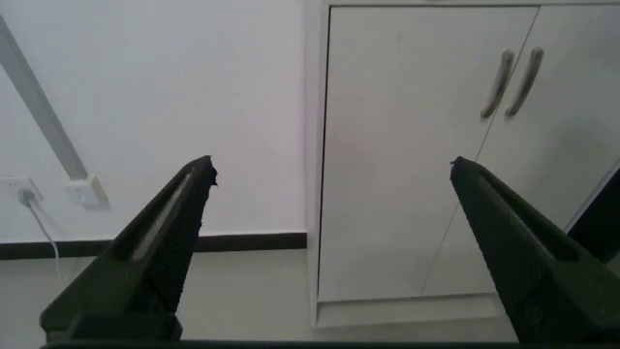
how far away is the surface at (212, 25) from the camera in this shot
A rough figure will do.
about 56 cm

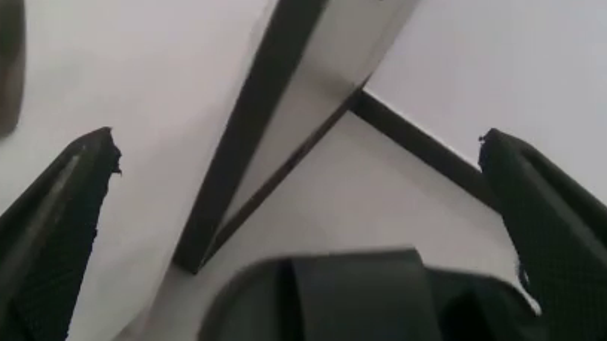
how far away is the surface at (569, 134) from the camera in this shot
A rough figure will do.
about 114 cm

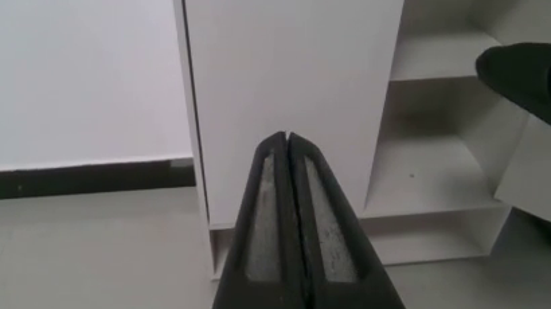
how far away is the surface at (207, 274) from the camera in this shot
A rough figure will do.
about 70 cm

